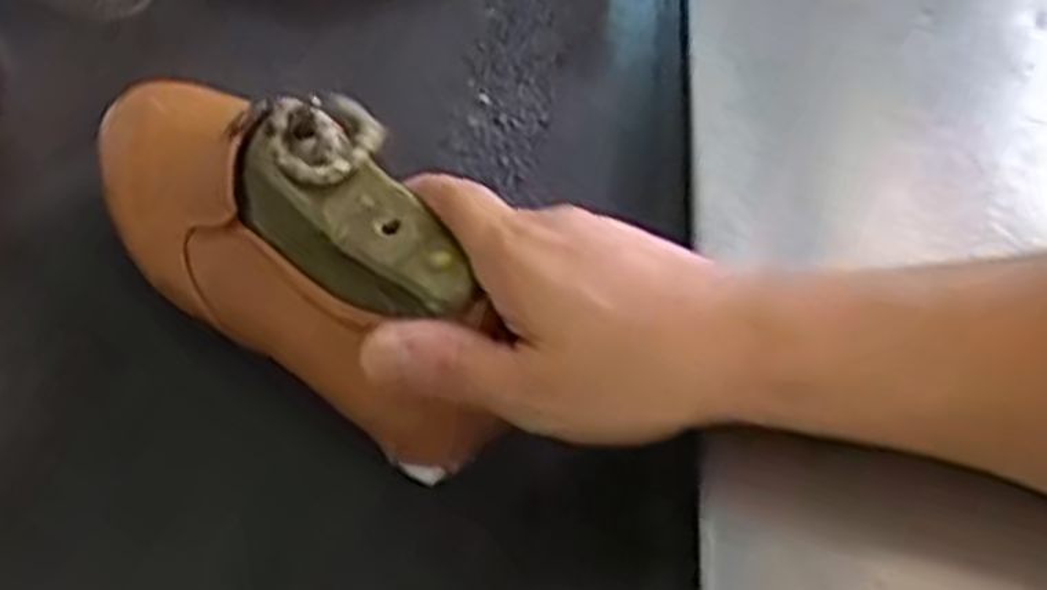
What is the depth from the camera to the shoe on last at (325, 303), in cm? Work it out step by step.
Opposite edges: (98, 129), (506, 428)
Actual span across the line of sight ≈ 20.5 cm
Span in the image = √((506 − 98)² + (428 − 129)²) = 506 px
Focal length ≈ 1090 px
Distance = focal length × actual span ÷ span in the image = 1090 × 20.5 ÷ 506 = 44.2 cm
